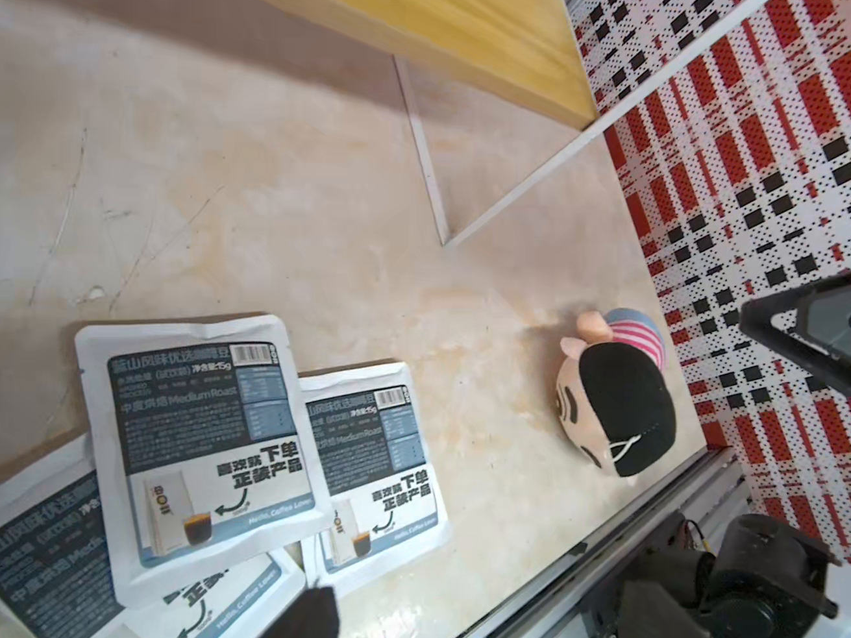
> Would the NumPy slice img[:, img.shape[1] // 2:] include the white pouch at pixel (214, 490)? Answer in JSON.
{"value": "no"}
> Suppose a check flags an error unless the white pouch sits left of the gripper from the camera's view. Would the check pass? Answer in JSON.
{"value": "yes"}
